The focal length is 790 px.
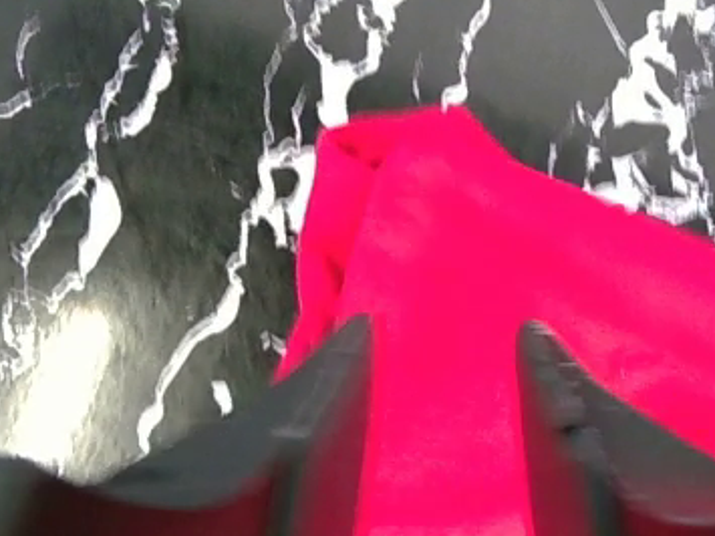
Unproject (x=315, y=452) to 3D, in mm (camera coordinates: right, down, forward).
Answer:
(-5, 21, 90)

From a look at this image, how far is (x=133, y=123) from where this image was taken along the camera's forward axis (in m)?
0.242

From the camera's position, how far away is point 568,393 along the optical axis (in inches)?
4.08

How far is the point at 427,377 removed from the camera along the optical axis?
227 mm

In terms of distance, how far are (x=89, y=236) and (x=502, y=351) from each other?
0.125 meters

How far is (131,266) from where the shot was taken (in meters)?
0.240

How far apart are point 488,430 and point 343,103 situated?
10.8 cm

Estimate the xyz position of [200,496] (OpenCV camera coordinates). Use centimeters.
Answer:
(-1.3, 2.0, 7.0)

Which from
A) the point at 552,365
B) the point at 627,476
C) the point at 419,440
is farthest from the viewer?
the point at 419,440

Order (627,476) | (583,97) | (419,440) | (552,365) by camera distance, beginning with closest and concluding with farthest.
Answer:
1. (627,476)
2. (552,365)
3. (419,440)
4. (583,97)

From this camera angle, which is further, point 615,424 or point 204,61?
point 204,61

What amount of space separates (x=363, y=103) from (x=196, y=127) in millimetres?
51

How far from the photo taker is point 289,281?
24.2 centimetres

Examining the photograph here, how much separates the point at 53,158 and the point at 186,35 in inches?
2.10

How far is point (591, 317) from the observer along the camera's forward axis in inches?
8.89

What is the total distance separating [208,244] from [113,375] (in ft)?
0.152

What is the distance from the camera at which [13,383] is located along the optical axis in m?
0.237

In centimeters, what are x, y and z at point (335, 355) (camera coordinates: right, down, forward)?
(-0.3, 1.3, 12.3)

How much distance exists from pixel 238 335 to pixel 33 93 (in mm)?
93

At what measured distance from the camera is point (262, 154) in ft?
0.798

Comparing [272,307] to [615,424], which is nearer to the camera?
[615,424]

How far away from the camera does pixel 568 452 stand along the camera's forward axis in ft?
0.285

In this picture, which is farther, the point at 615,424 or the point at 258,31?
the point at 258,31
